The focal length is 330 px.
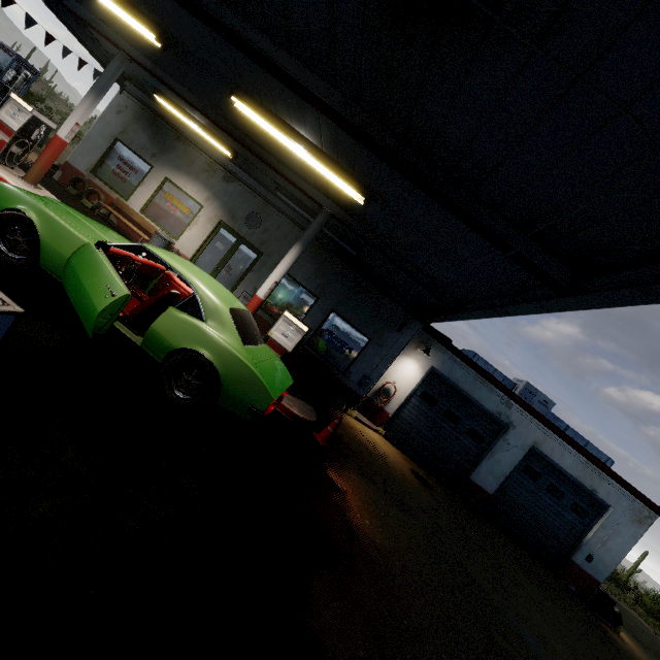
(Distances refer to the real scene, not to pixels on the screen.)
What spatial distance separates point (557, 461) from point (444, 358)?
18.0ft

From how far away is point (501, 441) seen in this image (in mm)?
12039

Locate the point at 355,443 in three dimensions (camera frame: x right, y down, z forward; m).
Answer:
(0.67, 3.03, 8.77)

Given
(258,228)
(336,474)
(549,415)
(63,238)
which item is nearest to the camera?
(63,238)

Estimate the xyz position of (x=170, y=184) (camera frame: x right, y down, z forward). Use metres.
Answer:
(-5.65, -5.17, 11.70)

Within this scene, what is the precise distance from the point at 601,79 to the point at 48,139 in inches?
1137

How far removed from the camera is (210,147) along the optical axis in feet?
37.3

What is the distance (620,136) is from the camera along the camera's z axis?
2178 mm

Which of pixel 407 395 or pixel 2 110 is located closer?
pixel 2 110

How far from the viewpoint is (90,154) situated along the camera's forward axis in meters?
11.8

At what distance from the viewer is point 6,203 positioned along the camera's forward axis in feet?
14.5

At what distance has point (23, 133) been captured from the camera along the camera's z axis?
7.71 meters

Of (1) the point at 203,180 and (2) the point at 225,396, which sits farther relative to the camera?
(1) the point at 203,180

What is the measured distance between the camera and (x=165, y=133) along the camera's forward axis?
1166cm

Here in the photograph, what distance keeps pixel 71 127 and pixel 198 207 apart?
4.06 m

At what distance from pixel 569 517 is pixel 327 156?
48.3 ft

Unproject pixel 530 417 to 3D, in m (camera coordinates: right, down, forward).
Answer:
(7.29, 3.17, 12.00)

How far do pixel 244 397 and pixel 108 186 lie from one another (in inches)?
458

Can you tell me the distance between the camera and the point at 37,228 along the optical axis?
4.35 m

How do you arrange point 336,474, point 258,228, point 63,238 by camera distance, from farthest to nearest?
point 258,228 → point 336,474 → point 63,238

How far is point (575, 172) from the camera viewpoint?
2.63m

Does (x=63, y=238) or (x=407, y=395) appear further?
(x=407, y=395)

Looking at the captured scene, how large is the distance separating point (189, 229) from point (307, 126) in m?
7.98
